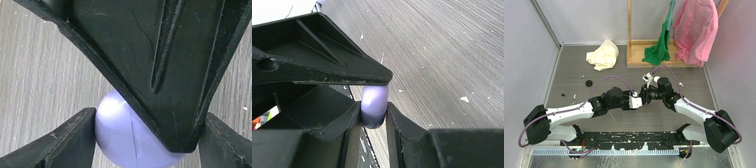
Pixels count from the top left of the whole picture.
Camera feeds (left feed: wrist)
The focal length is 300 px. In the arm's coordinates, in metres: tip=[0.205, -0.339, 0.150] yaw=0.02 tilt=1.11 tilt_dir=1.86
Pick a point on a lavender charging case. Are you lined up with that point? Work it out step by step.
Lavender charging case: at (130, 147)
Going straight down, the gripper lands at: (145, 115)
Error right in the image ≈ 0.001 m
Error up in the image ≈ -0.015 m
Image right, in the arm's axes = (cos(yaw), sin(yaw)) = (cos(0.02), sin(0.02)) = (1.000, 0.020)
Image up, in the arm's axes = (-sin(yaw), cos(yaw)) = (-0.020, 1.000)
Move = error right × image right + error up × image up = 0.001 × (1.000, 0.020) + (-0.015) × (-0.020, 1.000) = (0.001, -0.015) m
Goal = tip + move = (0.205, -0.339) + (0.001, -0.015) = (0.206, -0.354) m
Length of the move = √(0.001² + (-0.015)²) = 0.015 m
Lined up (within 0.02 m)? 0.015 < 0.02, so yes
